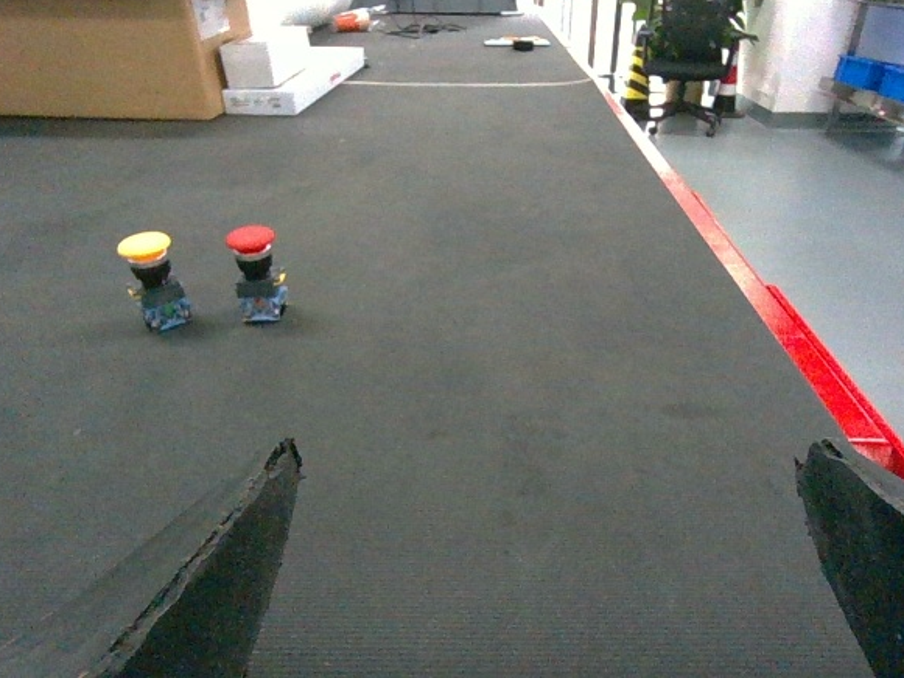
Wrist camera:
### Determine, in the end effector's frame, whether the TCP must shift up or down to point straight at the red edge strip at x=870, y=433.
Down

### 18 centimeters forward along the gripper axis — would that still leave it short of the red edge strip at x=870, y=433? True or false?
True

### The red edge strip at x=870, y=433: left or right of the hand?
right

